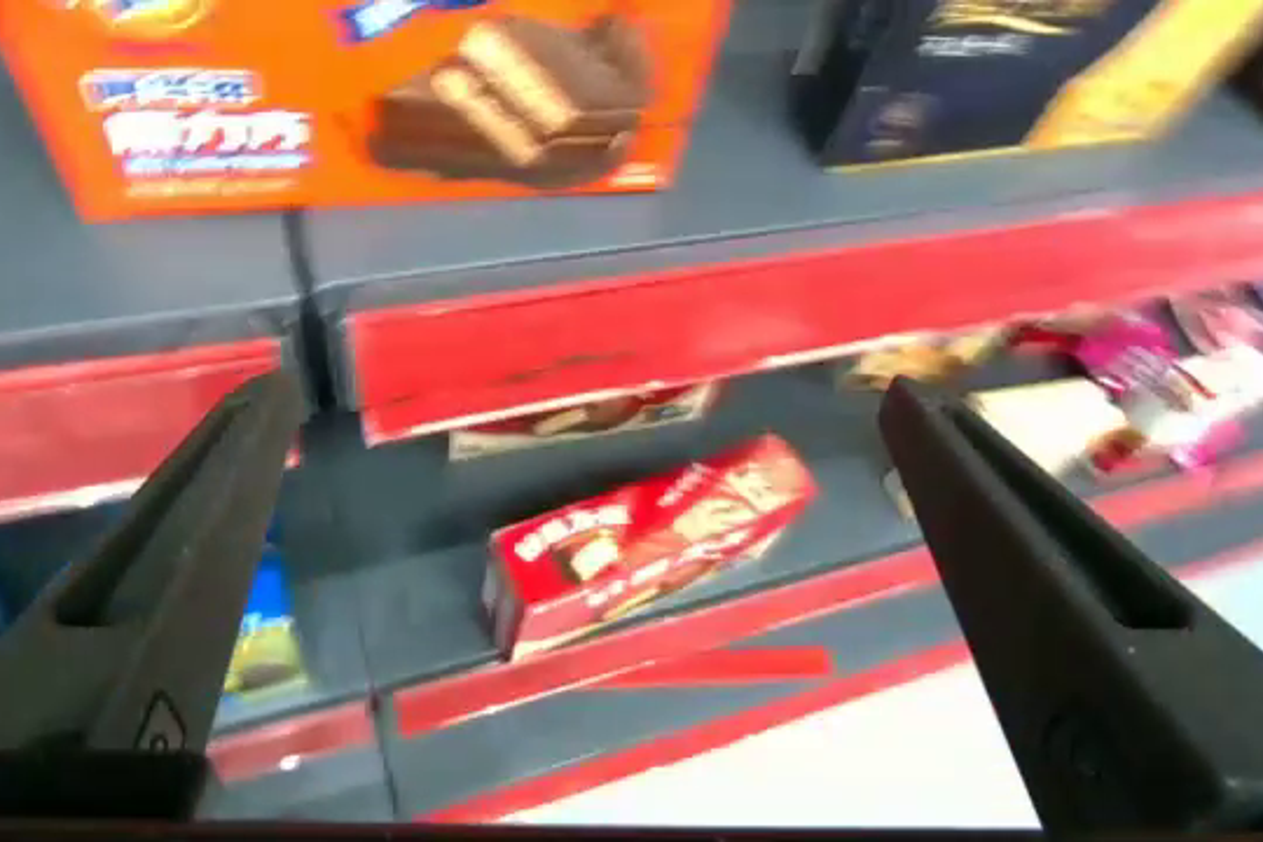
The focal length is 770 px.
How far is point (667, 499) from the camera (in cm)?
52.2
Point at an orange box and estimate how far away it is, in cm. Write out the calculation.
Pixel: (218, 104)
Endpoints: (31, 109), (693, 109)
Size in pixels = 693 - 31 = 662 px
Real size: about 17.0 cm
Depth = focal length * real size / size in pixels = 770 * 17.0 / 662 = 19.8 cm
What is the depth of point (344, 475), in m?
0.600
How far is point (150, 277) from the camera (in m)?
0.200
